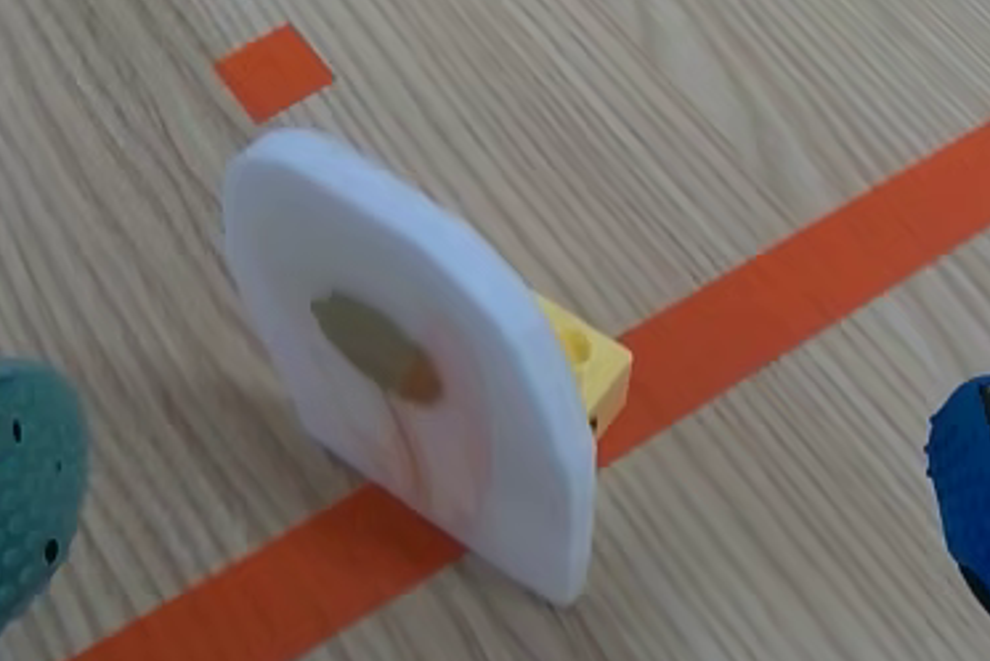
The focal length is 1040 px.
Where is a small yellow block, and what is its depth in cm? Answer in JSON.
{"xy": [601, 362], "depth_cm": 16.9}
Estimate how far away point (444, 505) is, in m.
0.162
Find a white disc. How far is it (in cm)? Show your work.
Position in the image: (489, 455)
Opposite edges: (227, 217), (594, 475)
Size in the image = √((594 - 227)² + (475 - 217)²) = 449 px
Physical size ≈ 5.3 cm
Depth = focal length · physical size / size in the image = 1040 · 5.3 / 449 = 12.3 cm
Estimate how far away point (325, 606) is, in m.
0.169
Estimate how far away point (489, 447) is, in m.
0.132
